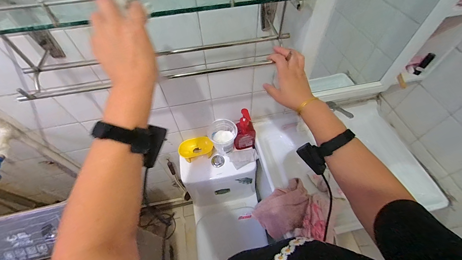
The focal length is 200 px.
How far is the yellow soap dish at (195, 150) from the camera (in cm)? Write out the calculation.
Opposite edges: (178, 153), (213, 144)
True size ≈ 16.1 cm
Size in pixels = √((213 - 178)² + (153 - 144)²) = 36 px
Depth = focal length · true size / size in pixels = 200 · 16.1 / 36 = 89.4 cm
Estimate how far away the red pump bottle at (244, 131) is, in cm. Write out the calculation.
Opposite edges: (245, 108), (242, 149)
True size ≈ 17.1 cm
Size in pixels = √((245 - 242)² + (149 - 108)²) = 41 px
Depth = focal length · true size / size in pixels = 200 · 17.1 / 41 = 83.4 cm
